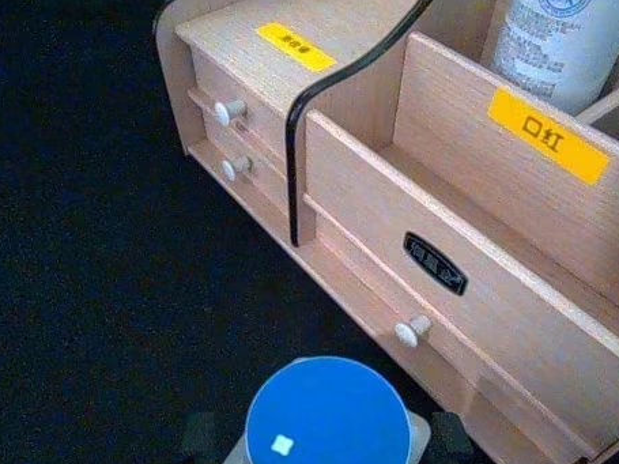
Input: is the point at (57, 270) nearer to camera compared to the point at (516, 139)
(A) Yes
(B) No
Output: (B)
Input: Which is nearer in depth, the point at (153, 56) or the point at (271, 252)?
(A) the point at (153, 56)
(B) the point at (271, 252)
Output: (B)
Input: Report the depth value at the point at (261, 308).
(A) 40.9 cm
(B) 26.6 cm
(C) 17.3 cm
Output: (B)
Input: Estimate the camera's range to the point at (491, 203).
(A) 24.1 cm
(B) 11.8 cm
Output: (A)
